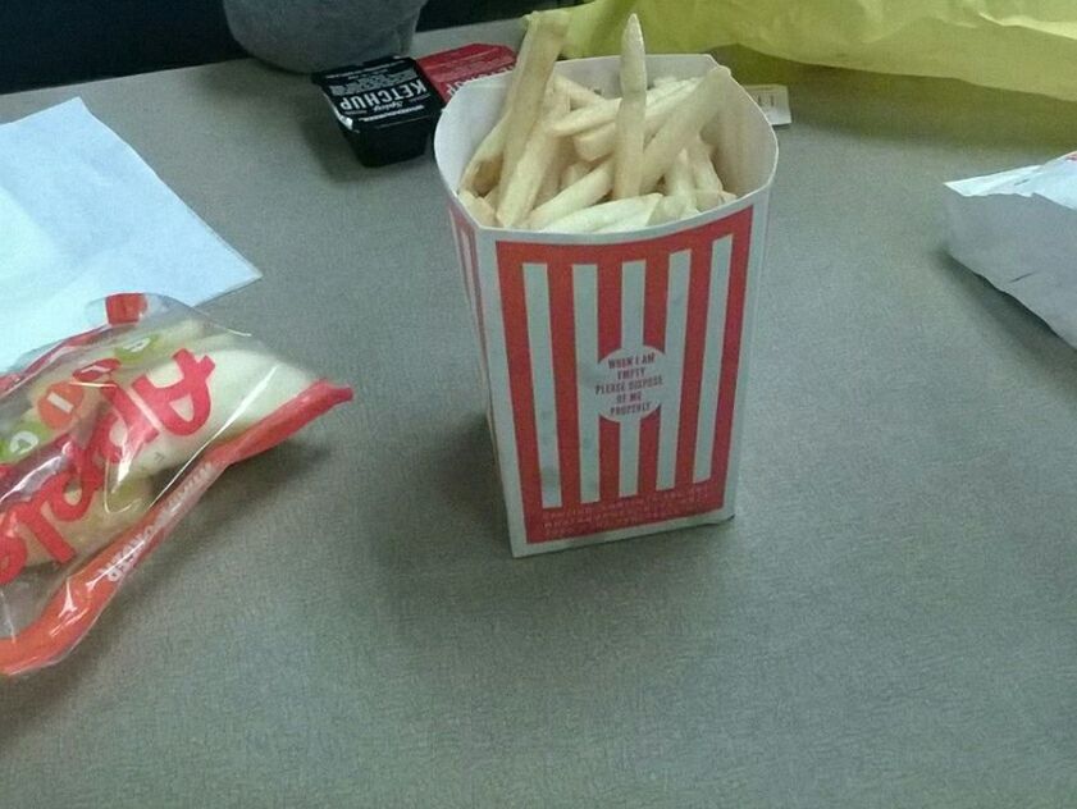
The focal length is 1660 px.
**Question:** what is distance of the red and white striped carton located at (x=615, y=339) to the camera
Round it.
**Answer:** 42 cm

**Question:** The red and white striped carton located at (x=615, y=339), length end to end? Round it.
**Answer:** 13 cm

**Question:** Between the red and white striped carton located at (x=615, y=339) and the red ketchup packet located at (x=465, y=65), what's the distance? Round it.
**Answer:** 28 cm

**Question:** The red and white striped carton located at (x=615, y=339) — how wide is it in reality? Round it.
**Answer:** 7 cm

